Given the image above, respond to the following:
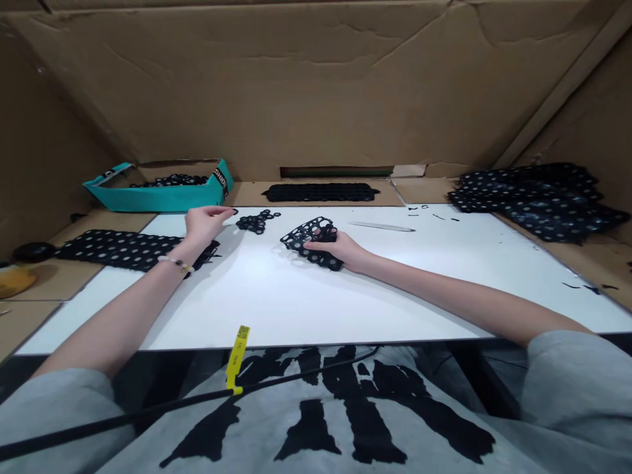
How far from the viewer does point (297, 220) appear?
519 millimetres

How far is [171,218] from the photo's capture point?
1.708ft

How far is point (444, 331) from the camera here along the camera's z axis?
311 mm

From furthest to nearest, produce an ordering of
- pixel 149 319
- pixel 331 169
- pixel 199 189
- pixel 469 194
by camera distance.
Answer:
pixel 331 169, pixel 469 194, pixel 199 189, pixel 149 319

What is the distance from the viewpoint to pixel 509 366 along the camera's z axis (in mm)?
360

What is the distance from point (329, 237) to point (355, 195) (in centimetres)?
25.8

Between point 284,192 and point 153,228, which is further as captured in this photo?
point 284,192

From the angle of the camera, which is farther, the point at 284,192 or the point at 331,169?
the point at 331,169

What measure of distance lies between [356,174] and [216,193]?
1.478ft

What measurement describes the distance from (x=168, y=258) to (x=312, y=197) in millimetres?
391

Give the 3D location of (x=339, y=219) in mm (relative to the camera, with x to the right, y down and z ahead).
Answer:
(57, -56, 518)

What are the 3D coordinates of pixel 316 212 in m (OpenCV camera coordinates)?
(0.001, -0.084, 0.543)

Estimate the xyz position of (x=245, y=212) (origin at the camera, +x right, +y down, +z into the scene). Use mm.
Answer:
(-183, -87, 541)

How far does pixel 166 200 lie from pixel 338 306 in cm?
49.5

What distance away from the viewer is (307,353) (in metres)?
0.303

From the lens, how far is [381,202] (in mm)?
595

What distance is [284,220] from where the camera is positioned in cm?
51.6

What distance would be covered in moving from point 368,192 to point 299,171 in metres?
0.240

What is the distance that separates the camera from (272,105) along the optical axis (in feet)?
1.861

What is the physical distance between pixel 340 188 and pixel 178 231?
0.448 metres

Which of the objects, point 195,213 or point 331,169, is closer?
point 195,213

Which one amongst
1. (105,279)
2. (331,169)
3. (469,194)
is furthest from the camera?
(331,169)

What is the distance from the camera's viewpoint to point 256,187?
63.4 centimetres
